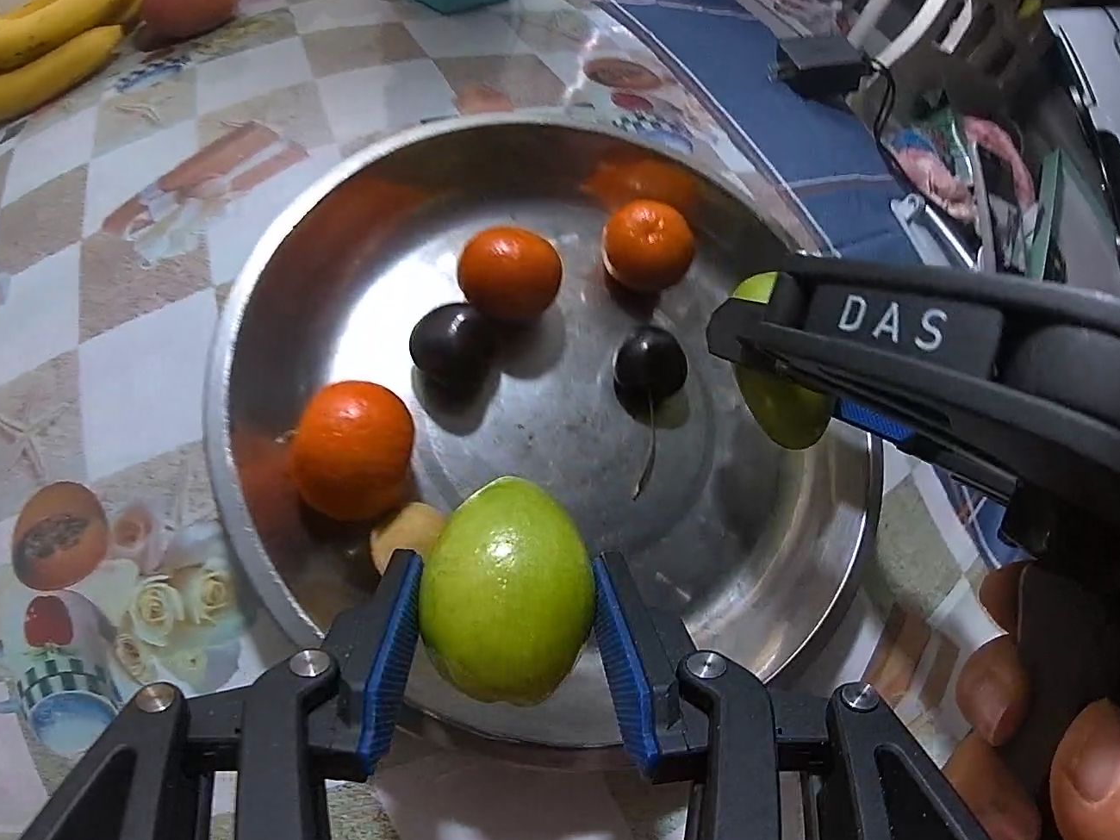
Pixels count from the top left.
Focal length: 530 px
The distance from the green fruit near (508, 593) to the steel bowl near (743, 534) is 120 millimeters.
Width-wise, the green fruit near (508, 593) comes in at 37 millimeters.
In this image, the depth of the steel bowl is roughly 179 millimeters.
